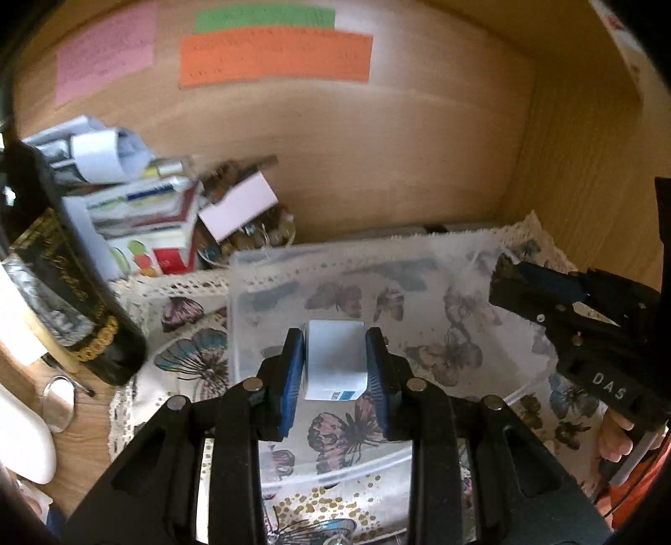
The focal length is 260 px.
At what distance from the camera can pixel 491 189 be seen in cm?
39.0

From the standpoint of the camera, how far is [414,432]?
2.35 inches

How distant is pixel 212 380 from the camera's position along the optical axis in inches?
6.74

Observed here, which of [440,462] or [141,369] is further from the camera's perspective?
[141,369]

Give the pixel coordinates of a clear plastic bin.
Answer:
[259, 268]

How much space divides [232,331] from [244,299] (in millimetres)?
100

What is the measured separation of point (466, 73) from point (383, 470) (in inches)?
17.41

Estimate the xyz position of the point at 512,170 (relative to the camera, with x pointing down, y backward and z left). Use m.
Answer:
(-0.186, -0.369, -0.327)

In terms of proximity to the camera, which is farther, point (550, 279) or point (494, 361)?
point (494, 361)

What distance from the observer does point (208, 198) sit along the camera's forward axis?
203mm

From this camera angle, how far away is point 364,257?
0.29 m

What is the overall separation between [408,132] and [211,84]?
24.2cm

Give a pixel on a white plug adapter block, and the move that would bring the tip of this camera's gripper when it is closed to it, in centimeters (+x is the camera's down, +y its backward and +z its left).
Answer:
[334,358], offset (0.4, 2.0, 0.0)

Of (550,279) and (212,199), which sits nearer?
(550,279)

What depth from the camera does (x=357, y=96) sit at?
9.54 inches

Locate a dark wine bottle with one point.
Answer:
[62, 285]

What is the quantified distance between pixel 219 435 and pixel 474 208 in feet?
1.58

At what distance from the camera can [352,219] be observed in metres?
0.35

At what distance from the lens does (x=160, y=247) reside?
0.586 ft

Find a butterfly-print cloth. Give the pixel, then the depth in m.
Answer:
(189, 356), 0.179 m

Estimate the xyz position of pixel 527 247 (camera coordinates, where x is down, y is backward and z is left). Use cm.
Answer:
(-4.0, -34.7, -32.5)
